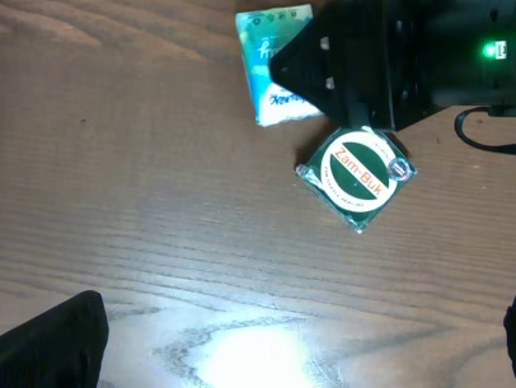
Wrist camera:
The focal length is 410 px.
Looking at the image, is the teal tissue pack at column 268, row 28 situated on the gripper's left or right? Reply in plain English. Relative to the end effector, the teal tissue pack at column 268, row 28 falls on the left.
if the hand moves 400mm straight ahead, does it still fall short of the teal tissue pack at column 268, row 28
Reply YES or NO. NO
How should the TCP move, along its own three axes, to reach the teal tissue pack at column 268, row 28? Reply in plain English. The hand-frame displacement from the fingertips to the teal tissue pack at column 268, row 28 is 24mm to the left, 36mm up and 216mm forward.
